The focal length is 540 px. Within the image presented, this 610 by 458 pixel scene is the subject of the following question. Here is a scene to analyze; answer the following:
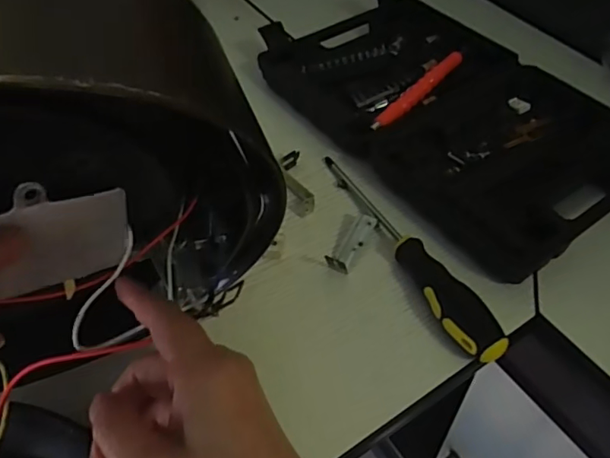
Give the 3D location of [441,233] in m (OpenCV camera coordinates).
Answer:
(0.107, 0.003, 0.412)

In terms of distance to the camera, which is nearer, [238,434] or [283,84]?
[238,434]

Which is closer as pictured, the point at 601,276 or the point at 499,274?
the point at 499,274

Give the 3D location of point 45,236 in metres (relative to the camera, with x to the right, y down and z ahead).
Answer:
(-0.111, 0.003, 0.235)

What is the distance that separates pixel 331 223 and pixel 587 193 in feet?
0.69

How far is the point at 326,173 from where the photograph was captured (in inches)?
18.35

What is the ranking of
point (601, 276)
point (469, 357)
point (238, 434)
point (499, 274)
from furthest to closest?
point (601, 276)
point (499, 274)
point (469, 357)
point (238, 434)

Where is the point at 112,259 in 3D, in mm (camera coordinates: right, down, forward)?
(-92, 14, 262)

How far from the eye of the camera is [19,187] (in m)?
0.22

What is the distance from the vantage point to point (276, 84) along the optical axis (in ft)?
1.78

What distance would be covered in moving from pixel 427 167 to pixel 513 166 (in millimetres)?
80

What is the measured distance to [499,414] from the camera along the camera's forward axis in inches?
21.50

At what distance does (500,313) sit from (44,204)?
0.30m

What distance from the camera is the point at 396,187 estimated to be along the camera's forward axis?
0.44 metres

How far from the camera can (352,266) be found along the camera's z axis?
0.40 meters

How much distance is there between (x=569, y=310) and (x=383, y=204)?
0.21 metres

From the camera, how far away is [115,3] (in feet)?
0.78

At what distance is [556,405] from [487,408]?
12.5 centimetres

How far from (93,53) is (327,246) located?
0.23 metres

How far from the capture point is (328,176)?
0.46m

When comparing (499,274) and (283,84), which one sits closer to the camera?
(499,274)

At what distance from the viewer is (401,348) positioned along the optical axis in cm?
36.2

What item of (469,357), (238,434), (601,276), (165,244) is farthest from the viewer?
(601,276)
